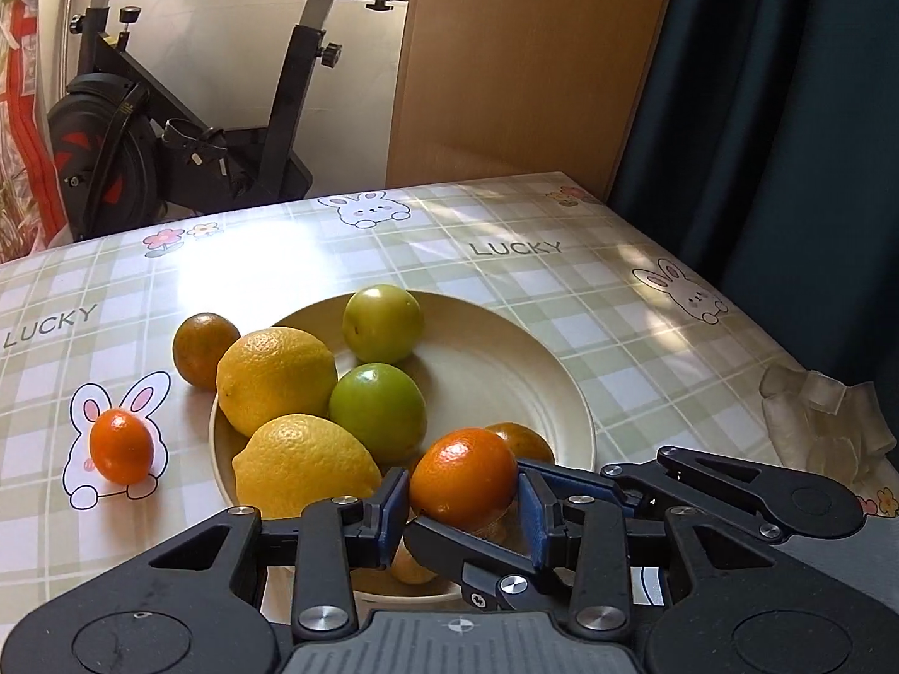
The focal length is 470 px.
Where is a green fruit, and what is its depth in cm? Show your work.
Position in the image: (378, 404)
Edges: (344, 375), (419, 444)
Span in pixels = sqrt((419 - 344)^2 + (444 - 375)^2) = 102 px
Real span: about 4.6 cm
Distance from the camera = focal length * real span / span in pixels = 470 * 4.6 / 102 = 21.2 cm
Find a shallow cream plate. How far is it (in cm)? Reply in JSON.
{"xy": [480, 370], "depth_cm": 28.5}
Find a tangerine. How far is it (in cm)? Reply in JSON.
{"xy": [119, 438], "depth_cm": 17.7}
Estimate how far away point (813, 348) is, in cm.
37.3
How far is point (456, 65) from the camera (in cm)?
49.8
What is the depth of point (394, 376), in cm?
21.3
